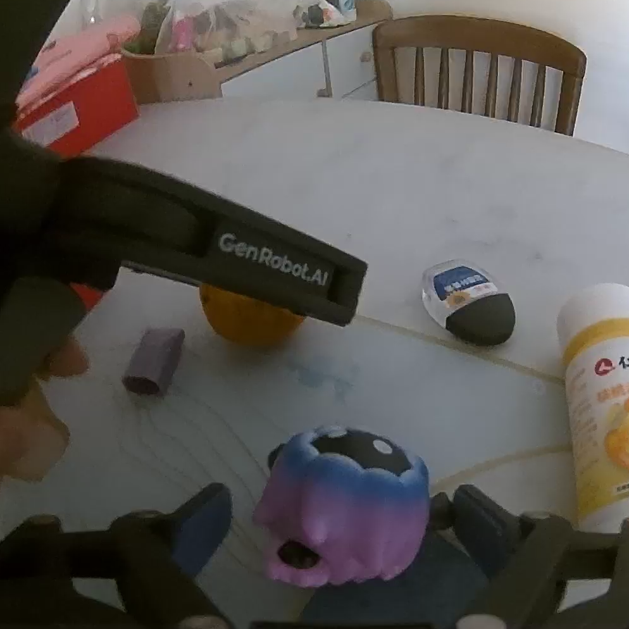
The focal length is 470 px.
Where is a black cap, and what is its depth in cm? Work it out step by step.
Pixel: (483, 322)
Edges: (473, 300), (489, 345)
Apparent size = sqrt((489 - 473)^2 + (345 - 300)^2) = 48 px
Real size: about 2.2 cm
Depth = focal length * real size / apparent size = 470 * 2.2 / 48 = 21.5 cm
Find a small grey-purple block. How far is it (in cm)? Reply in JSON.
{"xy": [155, 361], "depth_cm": 21.2}
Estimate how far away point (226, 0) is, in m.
0.519
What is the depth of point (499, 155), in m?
0.336
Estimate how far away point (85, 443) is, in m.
0.200
